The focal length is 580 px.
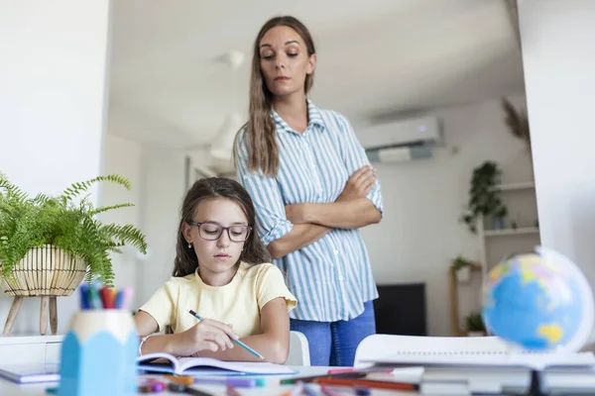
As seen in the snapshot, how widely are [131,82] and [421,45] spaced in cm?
243

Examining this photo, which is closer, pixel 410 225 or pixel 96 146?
pixel 96 146

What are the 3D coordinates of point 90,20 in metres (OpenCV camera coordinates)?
(-0.78, -0.67, 2.18)

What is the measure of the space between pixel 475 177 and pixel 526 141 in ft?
1.83

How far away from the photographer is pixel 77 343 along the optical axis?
1.61 ft

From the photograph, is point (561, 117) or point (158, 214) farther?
point (158, 214)

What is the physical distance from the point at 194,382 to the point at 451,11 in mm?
3671

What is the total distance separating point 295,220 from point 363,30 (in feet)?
9.23

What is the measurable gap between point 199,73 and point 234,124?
0.73 m

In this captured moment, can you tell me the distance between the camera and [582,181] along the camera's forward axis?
2.34 metres

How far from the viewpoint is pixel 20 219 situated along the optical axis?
155 centimetres

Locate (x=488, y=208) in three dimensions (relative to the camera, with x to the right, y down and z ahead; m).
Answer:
(1.75, 0.10, 5.30)

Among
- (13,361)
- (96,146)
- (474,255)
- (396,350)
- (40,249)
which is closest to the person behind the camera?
(396,350)

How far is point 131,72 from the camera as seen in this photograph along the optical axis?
186 inches

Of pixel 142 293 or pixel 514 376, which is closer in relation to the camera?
pixel 514 376

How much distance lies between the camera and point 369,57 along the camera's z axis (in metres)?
4.52

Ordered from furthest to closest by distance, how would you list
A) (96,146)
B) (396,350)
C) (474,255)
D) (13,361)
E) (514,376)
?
(474,255), (96,146), (13,361), (396,350), (514,376)

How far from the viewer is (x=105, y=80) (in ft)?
7.18

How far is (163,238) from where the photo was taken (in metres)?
6.59

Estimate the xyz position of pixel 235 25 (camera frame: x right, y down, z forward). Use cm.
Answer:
(-43, -119, 396)

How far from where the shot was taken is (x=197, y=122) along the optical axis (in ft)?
19.5

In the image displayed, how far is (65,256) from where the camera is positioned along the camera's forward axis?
1.63 m

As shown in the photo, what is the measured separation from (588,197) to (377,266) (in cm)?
364
